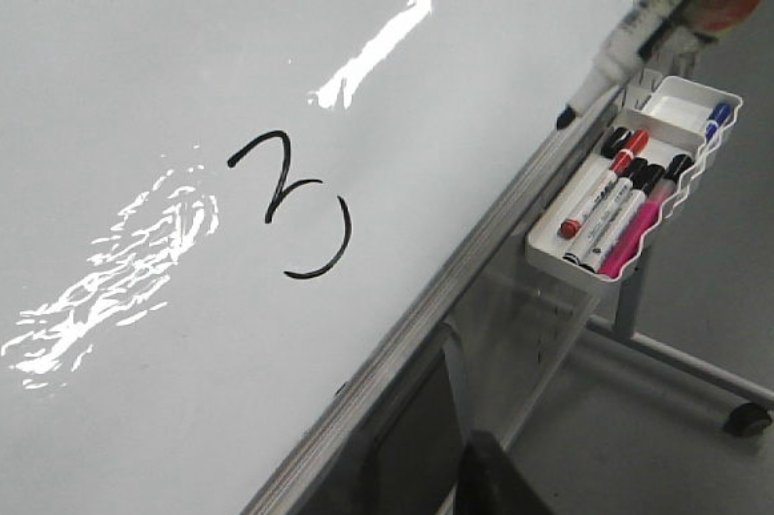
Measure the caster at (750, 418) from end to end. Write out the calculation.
Physical span: about 7.1 cm
Opposite edges: (733, 436), (762, 407)
Span in the image = sqrt((762 - 733)^2 + (436 - 407)^2) = 41 px
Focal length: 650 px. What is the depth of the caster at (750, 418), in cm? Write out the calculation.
Depth = focal length * physical span / span in the image = 650 * 7.1 / 41 = 112.6 cm
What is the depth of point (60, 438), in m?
0.258
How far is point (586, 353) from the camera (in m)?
1.276
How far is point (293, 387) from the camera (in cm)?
31.5
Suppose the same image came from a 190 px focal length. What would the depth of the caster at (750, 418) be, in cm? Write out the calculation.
Depth = focal length * physical span / span in the image = 190 * 7.1 / 41 = 32.9 cm
